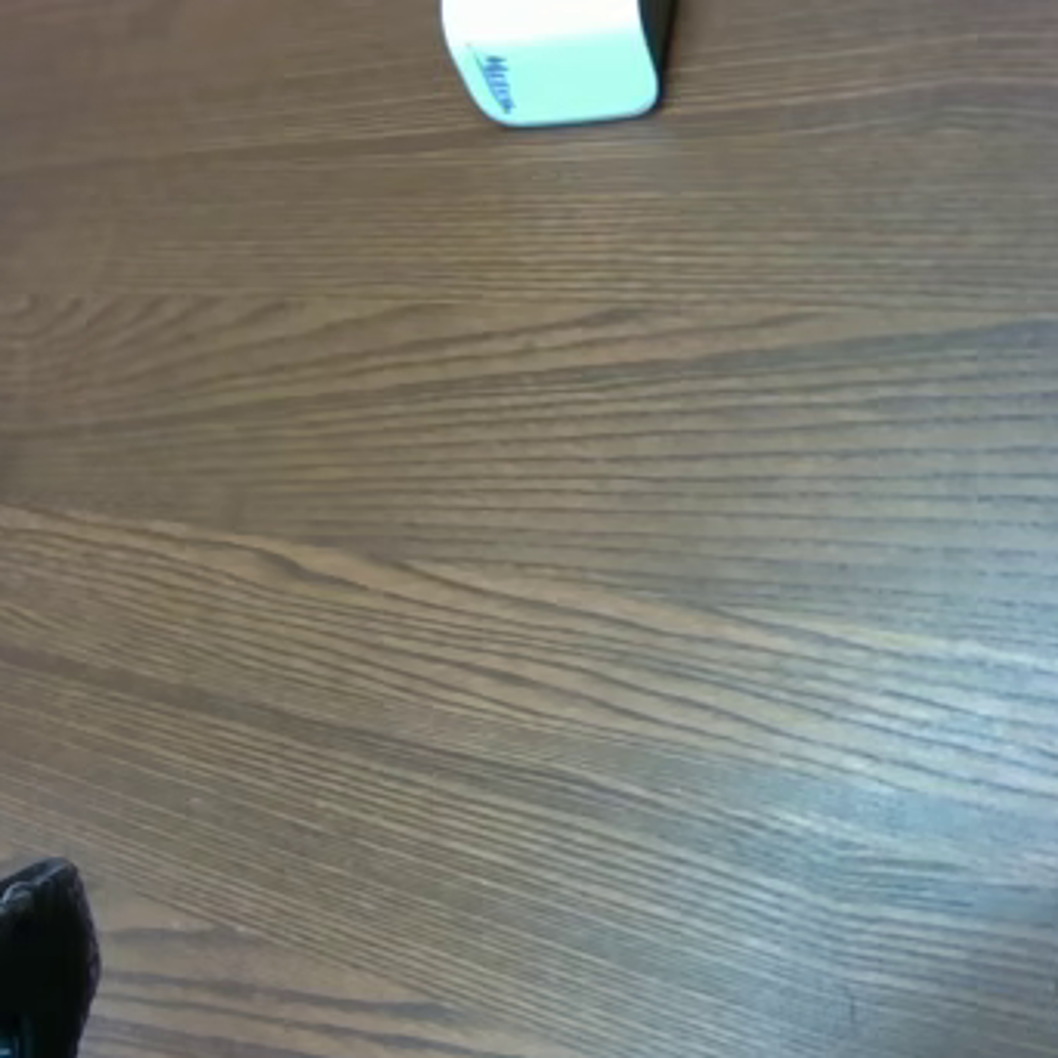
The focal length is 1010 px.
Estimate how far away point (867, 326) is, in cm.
38.0
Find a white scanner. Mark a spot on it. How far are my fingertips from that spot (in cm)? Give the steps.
Where the fingertips would meet: pixel (569, 917), depth ≈ 9.5 cm
White scanner: pixel (558, 57), depth ≈ 42.0 cm
Ahead = object depth - fingertip depth = 42.0 - 9.5 = 32.5 cm
Right of the fingertips ≈ -0.6 cm
Down from the fingertips ≈ -24.1 cm
Distance = √(ahead² + right² + down²) = √(32.5² + (-0.6)² + (-24.1)²) = 40.5 cm
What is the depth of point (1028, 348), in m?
0.356
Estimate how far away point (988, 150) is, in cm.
38.2
